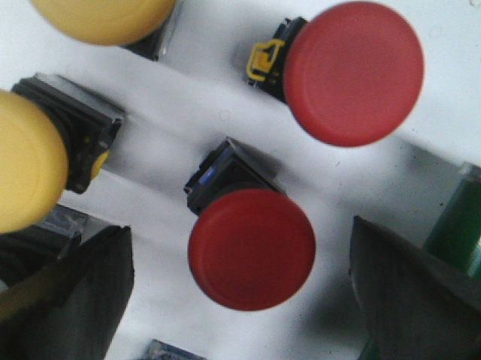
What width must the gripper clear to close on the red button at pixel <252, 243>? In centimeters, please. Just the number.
3.7
